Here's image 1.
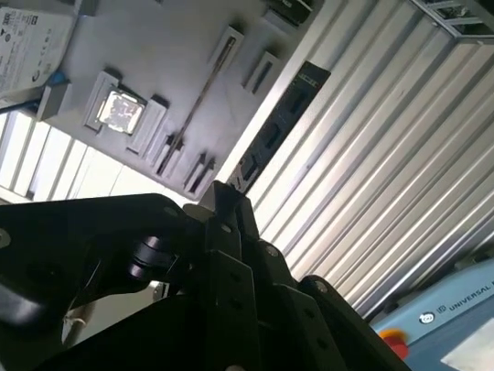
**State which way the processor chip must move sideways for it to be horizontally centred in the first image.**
right

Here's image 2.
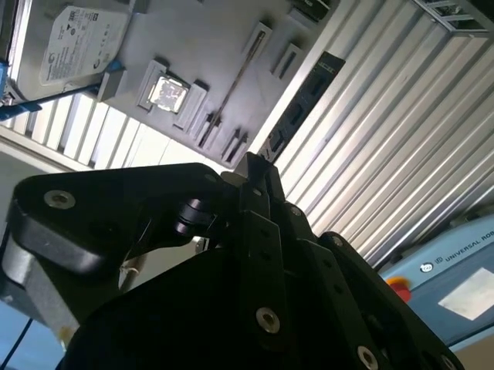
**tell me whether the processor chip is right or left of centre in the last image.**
left

